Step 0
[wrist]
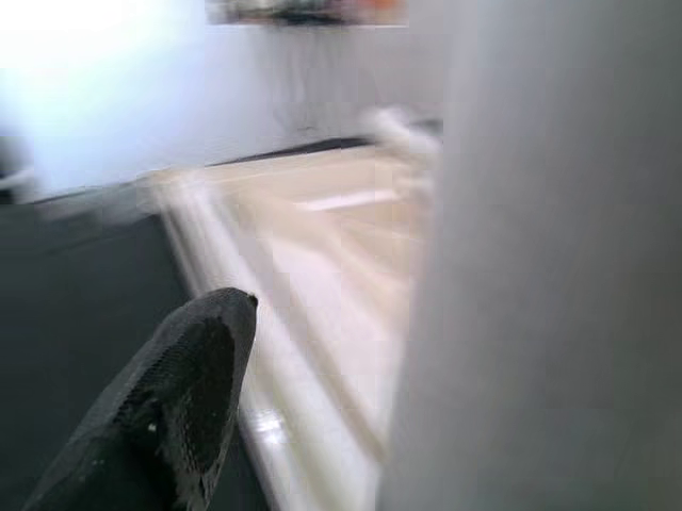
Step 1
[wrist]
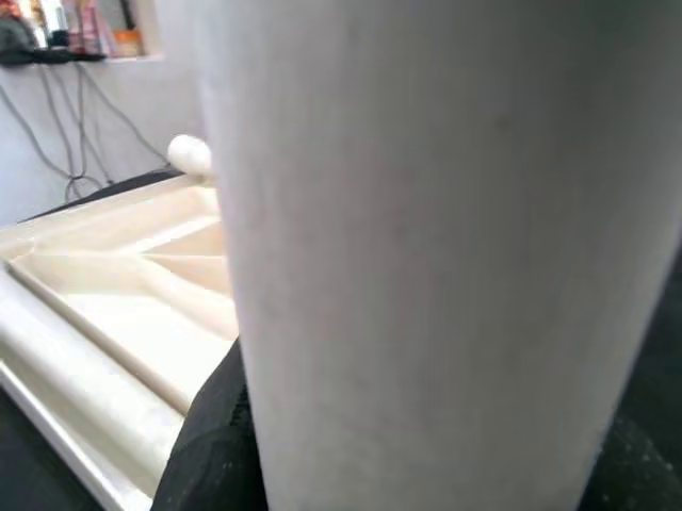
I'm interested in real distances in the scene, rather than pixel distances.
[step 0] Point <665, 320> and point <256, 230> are 29.0 cm apart.
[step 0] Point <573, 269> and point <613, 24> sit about 4.7 cm from each other.
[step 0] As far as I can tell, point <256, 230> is 34.3 cm from the camera.
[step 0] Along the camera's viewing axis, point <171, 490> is 6.4 cm out.
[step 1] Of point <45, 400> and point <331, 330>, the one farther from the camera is point <45, 400>.
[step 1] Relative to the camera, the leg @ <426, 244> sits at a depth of 4.8 cm.
